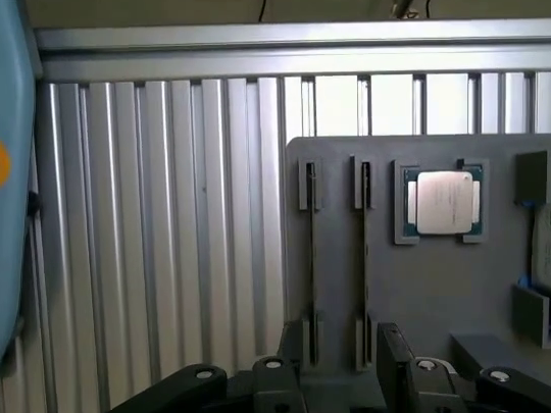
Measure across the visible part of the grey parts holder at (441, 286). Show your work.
Physical size: about 17.4 cm
Edges: (287, 252), (528, 261)
Apparent size = sqrt((528 - 287)^2 + (261 - 252)^2) = 241 px
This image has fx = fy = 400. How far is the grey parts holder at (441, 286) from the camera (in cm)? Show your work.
Depth = focal length * physical size / apparent size = 400 * 17.4 / 241 = 28.9 cm
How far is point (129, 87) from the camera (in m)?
0.288
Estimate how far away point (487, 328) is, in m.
0.290
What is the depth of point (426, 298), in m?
0.289
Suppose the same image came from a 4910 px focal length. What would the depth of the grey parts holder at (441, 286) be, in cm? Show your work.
Depth = focal length * physical size / apparent size = 4910 * 17.4 / 241 = 354.5 cm
